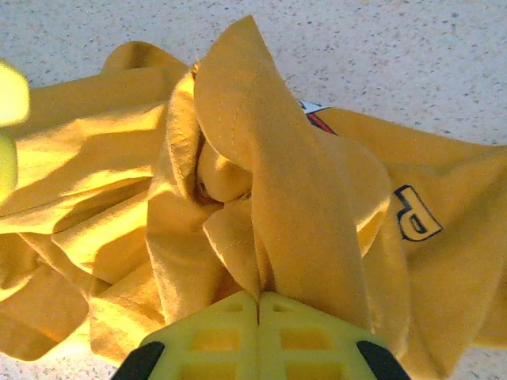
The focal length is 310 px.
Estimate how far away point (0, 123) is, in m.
0.103
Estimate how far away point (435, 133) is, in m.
0.220
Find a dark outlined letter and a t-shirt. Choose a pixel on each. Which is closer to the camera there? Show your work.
Dark outlined letter: at (417, 214), depth ≈ 18.5 cm
T-shirt: at (277, 183), depth ≈ 8.4 cm
Comparison: 8.4 < 18.5
Closer to the camera: t-shirt
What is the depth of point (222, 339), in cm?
7.2
